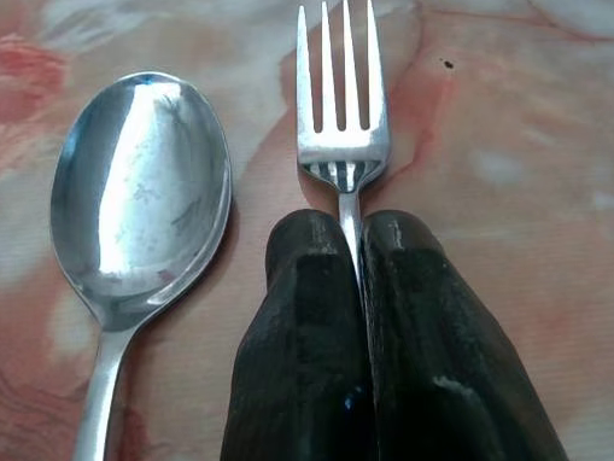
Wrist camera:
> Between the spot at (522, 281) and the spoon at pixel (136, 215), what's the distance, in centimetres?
9
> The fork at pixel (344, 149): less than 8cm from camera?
nope
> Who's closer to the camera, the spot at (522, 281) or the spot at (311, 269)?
spot at (311, 269)
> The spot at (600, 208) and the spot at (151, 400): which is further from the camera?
spot at (600, 208)
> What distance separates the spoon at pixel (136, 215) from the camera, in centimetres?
10
